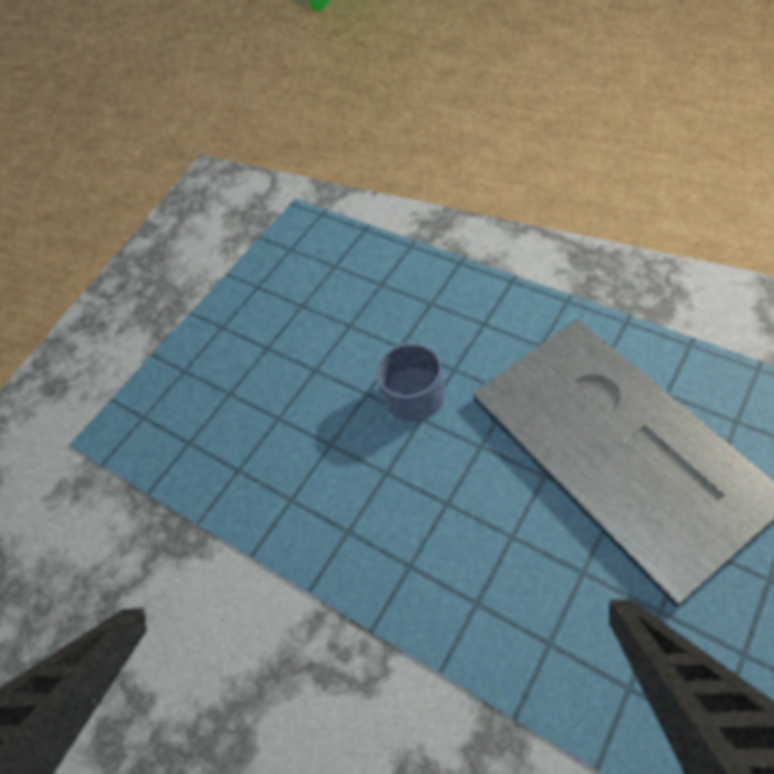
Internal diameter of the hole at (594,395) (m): 0.035
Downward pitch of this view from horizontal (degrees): 56
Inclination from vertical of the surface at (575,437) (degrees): 90
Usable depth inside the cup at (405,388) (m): 0.028
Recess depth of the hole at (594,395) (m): 0.005
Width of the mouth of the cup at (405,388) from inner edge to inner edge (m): 0.043
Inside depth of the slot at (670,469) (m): 0.003
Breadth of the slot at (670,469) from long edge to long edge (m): 0.025
